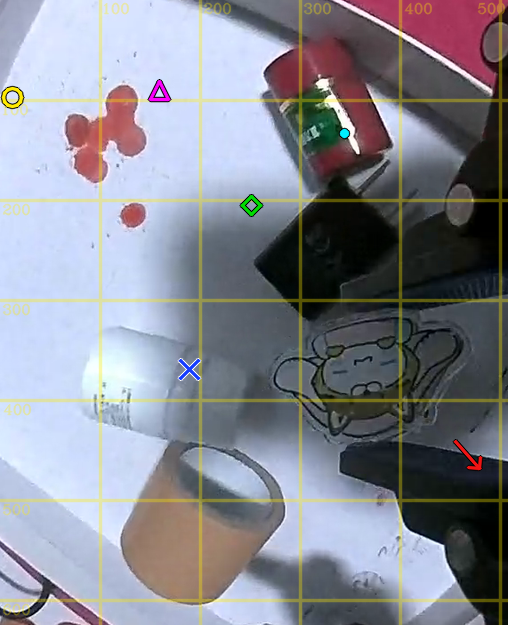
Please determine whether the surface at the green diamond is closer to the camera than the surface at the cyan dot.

No

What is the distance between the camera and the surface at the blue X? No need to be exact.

191 mm

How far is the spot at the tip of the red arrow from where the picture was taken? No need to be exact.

82 mm

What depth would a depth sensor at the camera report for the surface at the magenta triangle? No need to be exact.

200 mm

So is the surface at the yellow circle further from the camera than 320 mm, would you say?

No

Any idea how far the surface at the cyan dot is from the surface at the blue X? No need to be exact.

95 mm

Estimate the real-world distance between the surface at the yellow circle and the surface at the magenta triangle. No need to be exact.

72 mm

